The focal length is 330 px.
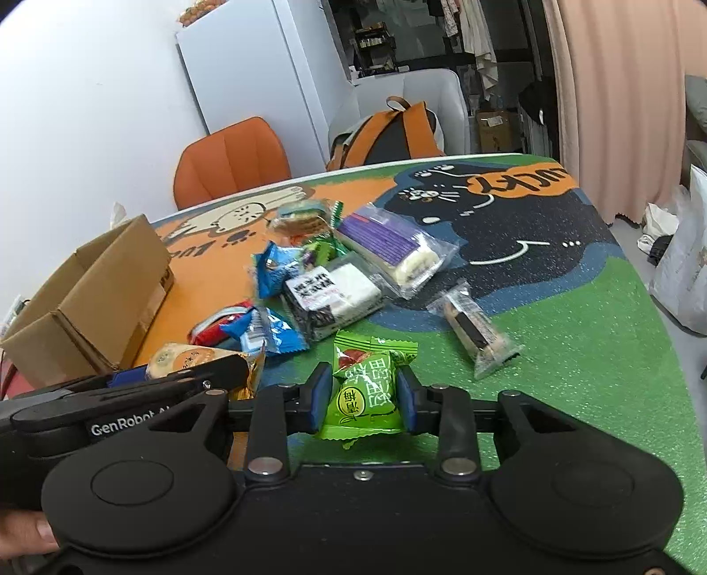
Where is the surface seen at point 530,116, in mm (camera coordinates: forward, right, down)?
(1372, 868, -905)

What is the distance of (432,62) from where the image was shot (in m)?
2.541

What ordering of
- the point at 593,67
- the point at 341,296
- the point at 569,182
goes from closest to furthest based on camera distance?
1. the point at 341,296
2. the point at 569,182
3. the point at 593,67

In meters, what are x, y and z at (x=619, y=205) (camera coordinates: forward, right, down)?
(1.318, 1.365, -0.458)

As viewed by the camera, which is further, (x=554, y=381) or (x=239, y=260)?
(x=239, y=260)

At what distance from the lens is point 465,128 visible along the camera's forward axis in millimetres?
730

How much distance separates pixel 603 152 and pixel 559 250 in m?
1.512

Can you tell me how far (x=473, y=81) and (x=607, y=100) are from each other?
192.1cm

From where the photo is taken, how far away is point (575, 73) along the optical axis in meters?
0.990

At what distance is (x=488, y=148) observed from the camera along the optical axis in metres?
2.498

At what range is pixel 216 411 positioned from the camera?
0.079m

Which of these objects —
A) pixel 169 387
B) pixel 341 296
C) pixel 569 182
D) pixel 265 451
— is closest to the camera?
pixel 265 451

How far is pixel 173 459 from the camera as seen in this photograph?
5.2cm

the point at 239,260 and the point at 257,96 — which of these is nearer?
the point at 239,260

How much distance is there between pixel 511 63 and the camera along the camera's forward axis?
2.306m

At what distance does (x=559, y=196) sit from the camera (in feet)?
1.035

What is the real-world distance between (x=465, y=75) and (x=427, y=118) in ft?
8.549

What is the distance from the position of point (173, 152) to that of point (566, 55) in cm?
171.3

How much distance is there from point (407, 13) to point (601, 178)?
8.128 ft

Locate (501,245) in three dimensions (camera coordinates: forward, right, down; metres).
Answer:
(0.268, 0.121, -0.040)

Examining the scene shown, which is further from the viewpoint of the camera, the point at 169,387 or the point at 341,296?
the point at 341,296

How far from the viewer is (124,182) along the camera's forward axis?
0.883 metres

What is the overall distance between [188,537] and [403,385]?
0.091 metres
